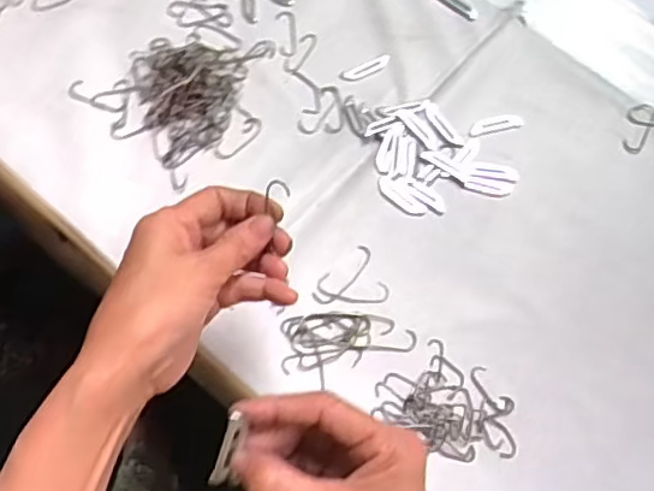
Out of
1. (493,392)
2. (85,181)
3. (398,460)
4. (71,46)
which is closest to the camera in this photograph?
(398,460)

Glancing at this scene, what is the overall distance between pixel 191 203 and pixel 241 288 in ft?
0.176

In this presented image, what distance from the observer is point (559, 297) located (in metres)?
0.490

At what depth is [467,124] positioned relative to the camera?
1.772ft

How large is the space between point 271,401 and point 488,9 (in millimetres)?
423

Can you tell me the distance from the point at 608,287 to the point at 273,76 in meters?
0.303

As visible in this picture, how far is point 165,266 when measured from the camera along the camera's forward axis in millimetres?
339

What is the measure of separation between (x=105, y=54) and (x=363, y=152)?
0.740ft

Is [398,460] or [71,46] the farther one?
[71,46]

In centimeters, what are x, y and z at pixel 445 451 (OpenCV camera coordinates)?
(7.7, 13.4, 44.6)

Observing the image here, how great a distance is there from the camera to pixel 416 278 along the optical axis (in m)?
0.494

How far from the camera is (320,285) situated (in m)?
0.487

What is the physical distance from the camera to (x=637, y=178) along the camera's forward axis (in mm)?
526

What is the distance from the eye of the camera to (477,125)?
540mm

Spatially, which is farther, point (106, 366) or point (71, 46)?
point (71, 46)

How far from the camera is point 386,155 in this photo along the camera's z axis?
0.525 metres

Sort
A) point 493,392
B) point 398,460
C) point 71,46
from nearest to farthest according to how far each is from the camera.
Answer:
point 398,460 < point 493,392 < point 71,46

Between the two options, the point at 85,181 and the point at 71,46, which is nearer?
the point at 85,181

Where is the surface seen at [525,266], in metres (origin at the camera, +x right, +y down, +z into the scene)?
(0.146, 0.015, 0.502)

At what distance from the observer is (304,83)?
554 mm

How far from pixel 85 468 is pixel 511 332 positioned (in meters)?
0.293

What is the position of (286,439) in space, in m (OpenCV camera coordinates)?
(-0.019, 0.093, 0.327)

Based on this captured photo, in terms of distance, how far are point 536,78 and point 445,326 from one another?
22.8 cm
